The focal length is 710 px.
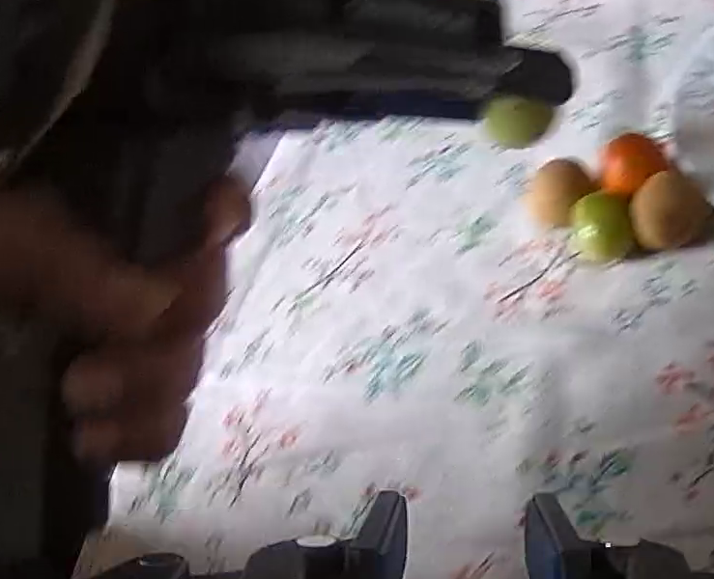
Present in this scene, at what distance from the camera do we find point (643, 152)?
26.1 cm

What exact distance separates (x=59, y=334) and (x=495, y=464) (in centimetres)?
14.8

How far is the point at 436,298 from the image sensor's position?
31.1cm

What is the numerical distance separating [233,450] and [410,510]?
4.31 inches

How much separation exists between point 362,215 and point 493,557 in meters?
0.222

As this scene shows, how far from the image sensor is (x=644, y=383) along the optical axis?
0.221m

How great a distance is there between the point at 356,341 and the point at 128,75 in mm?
193

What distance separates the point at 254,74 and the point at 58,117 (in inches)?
1.94

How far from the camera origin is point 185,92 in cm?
16.4

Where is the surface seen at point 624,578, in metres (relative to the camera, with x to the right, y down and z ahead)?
(0.037, 0.040, 0.089)

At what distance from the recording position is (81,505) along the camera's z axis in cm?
16.7

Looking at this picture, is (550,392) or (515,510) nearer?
(515,510)

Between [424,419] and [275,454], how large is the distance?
74 millimetres

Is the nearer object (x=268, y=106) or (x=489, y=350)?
(x=268, y=106)

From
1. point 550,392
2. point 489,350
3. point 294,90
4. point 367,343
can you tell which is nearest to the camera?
point 294,90

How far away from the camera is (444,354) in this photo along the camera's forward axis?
0.286m

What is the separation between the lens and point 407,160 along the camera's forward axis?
15.91 inches

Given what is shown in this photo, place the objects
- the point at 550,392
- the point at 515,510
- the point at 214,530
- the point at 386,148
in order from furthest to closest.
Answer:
the point at 386,148 > the point at 214,530 > the point at 550,392 > the point at 515,510

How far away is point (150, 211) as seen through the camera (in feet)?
0.568

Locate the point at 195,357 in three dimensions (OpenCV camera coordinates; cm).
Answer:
(-4.3, 1.8, 18.9)

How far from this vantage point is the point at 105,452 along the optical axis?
0.547ft

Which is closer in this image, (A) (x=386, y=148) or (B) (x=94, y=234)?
(B) (x=94, y=234)

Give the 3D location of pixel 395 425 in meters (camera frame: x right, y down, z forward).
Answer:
(0.015, 0.052, 0.275)
